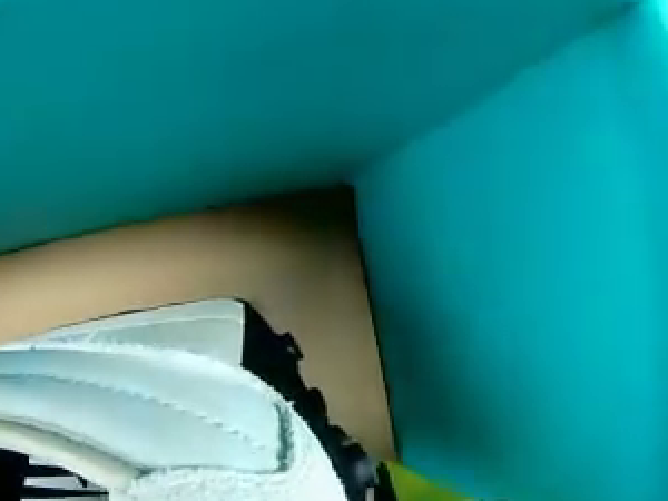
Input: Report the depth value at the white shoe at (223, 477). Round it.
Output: From the lens, the white shoe at (223, 477) is about 6 centimeters away.
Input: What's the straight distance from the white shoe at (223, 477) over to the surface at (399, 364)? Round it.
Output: Going straight from the white shoe at (223, 477) to the surface at (399, 364) covers 10 centimeters.
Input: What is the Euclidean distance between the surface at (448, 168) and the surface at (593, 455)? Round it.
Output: The vector from the surface at (448, 168) to the surface at (593, 455) has a length of 7 centimeters.
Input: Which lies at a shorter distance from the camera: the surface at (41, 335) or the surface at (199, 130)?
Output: Between the surface at (41, 335) and the surface at (199, 130), the one that comes first in depth is the surface at (199, 130).
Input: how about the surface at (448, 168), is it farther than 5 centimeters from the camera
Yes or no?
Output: Yes
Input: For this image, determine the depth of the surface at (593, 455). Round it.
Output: The image puts the surface at (593, 455) at a depth of 7 centimeters.
